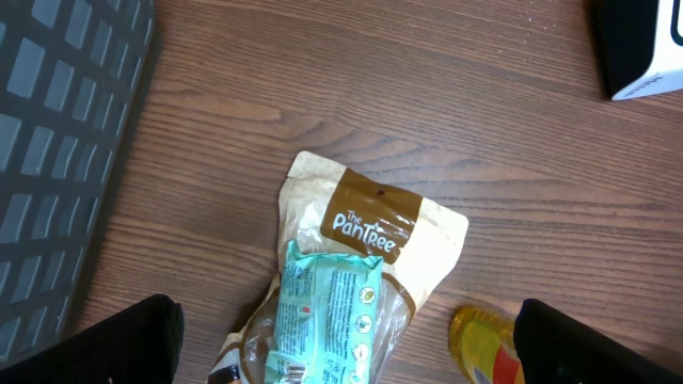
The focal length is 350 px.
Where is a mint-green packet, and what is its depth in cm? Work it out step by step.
Pixel: (326, 321)
Edges: (276, 311), (375, 323)
Size in the image = √((375 − 276)² + (323 − 311)²) = 100 px
Real size ≈ 7.1 cm
Depth = focal length × real size ÷ size in the image = 350 × 7.1 ÷ 100 = 24.9 cm
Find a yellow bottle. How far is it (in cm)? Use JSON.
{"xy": [486, 347], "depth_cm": 24.5}
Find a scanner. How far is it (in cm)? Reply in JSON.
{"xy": [640, 48], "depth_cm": 28.1}
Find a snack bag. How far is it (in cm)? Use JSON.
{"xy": [374, 228], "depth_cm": 26.9}
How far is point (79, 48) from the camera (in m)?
0.190
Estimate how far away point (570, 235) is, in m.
0.319
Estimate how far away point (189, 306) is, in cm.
29.3
